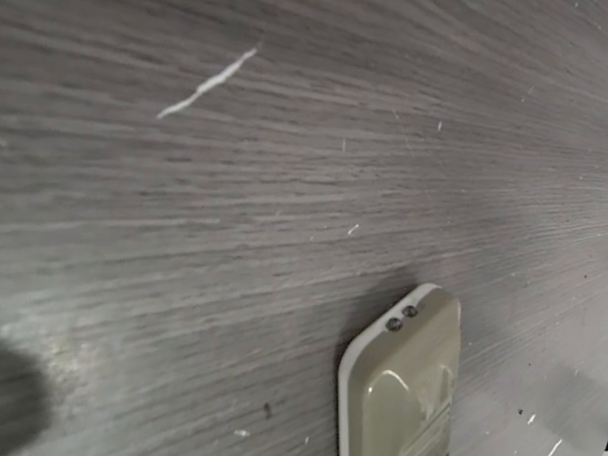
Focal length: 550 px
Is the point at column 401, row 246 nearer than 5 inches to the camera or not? No
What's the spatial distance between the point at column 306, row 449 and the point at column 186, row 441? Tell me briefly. Estimated: 2.0 inches.
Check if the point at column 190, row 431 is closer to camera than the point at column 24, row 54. No
